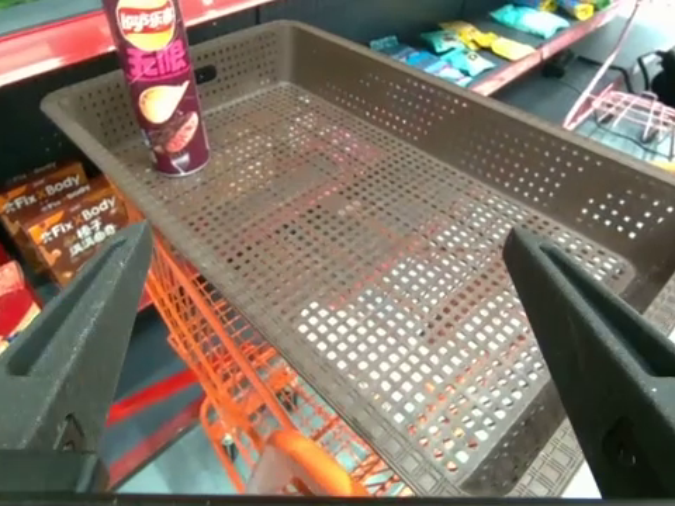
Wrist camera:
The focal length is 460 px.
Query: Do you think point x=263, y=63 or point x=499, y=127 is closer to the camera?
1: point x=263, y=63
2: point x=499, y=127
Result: 2: point x=499, y=127
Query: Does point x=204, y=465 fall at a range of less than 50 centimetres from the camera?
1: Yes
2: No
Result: 2: No
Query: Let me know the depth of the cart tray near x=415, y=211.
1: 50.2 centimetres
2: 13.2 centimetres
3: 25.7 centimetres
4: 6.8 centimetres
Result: 1: 50.2 centimetres
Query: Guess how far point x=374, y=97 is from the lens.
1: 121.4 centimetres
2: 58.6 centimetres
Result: 2: 58.6 centimetres
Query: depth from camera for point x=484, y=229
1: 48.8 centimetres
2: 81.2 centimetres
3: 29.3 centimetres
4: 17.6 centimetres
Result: 1: 48.8 centimetres
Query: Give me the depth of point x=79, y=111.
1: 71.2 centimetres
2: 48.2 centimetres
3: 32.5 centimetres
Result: 2: 48.2 centimetres
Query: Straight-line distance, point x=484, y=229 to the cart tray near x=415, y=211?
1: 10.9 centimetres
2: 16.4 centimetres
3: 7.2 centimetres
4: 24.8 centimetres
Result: 3: 7.2 centimetres
